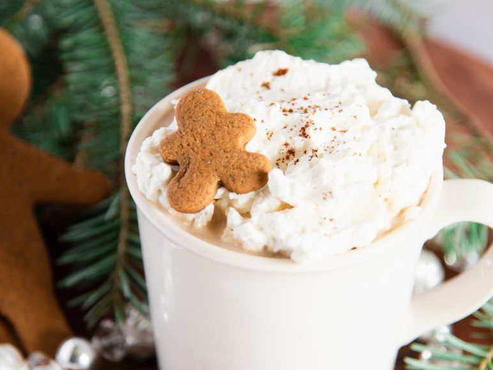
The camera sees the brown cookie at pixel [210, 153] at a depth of 281 millimetres.
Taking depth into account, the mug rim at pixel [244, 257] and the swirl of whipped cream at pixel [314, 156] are 33 millimetres apart.
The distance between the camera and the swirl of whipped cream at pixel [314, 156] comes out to 277 millimetres.
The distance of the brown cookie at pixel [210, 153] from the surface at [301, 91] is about 36 millimetres.
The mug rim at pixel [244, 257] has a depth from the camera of 266 millimetres.
